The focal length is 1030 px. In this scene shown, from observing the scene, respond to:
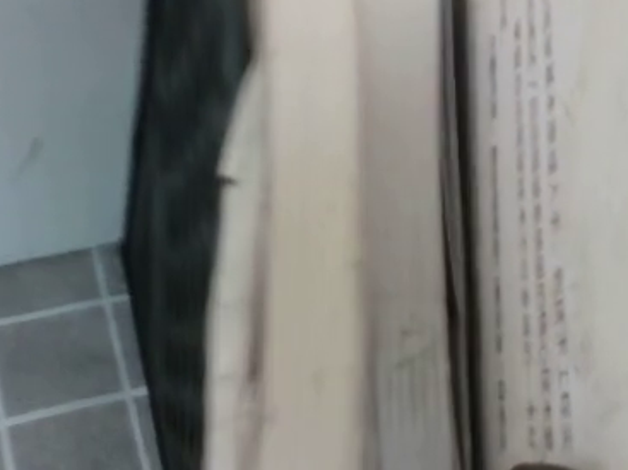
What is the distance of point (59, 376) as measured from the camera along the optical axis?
43.6 cm

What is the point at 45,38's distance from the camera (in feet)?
0.98

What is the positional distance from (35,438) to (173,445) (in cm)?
8.4

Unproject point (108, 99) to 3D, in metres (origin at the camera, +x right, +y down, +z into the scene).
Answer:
(-0.067, -0.045, 0.338)

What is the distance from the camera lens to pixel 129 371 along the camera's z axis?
0.44 m

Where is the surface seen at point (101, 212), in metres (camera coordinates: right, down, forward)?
(-0.086, -0.009, 0.415)

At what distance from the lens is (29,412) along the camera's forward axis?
0.43 metres

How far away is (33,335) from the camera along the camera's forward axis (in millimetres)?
441

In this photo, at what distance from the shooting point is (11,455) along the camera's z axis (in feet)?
1.37

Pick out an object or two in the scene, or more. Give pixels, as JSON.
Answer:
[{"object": "book", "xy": [314, 287]}]

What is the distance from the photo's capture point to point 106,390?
43.7cm

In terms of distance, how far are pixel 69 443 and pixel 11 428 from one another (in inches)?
0.99

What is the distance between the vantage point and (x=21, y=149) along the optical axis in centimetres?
35.1

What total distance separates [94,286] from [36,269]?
1.05 inches
